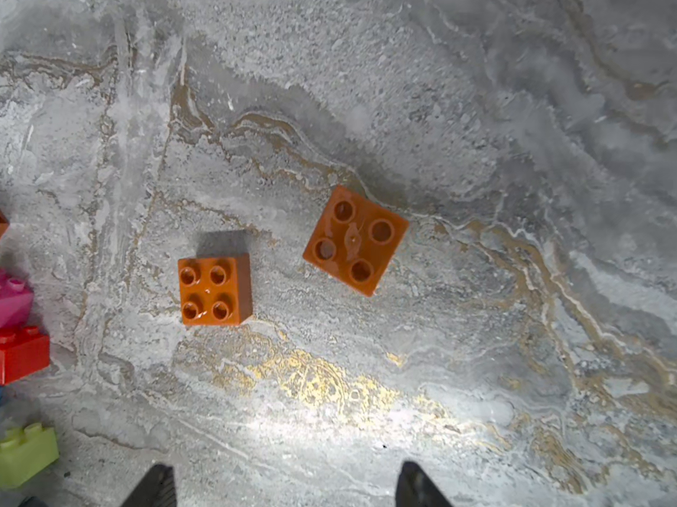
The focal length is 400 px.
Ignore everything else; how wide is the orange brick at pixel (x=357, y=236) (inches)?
1.2
